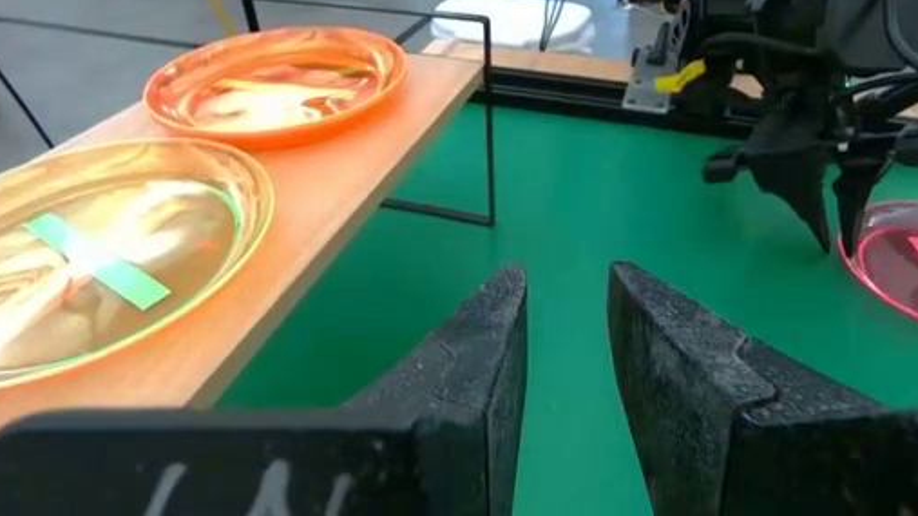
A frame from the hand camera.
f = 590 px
does the tool need to go right to center on the amber plate near (96, 241)
nope
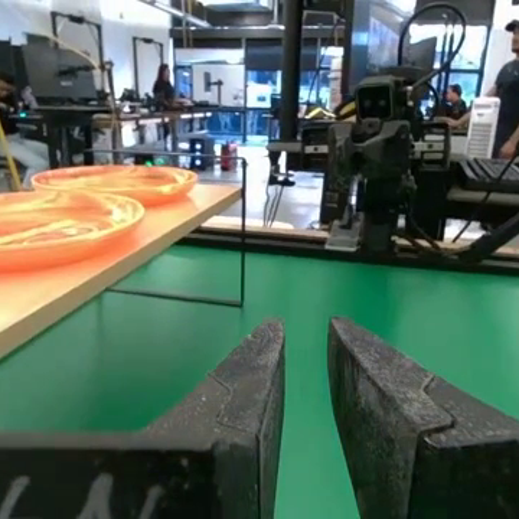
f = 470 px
does the tool need to go right to center on the orange-pink plate near (36, 229)
nope
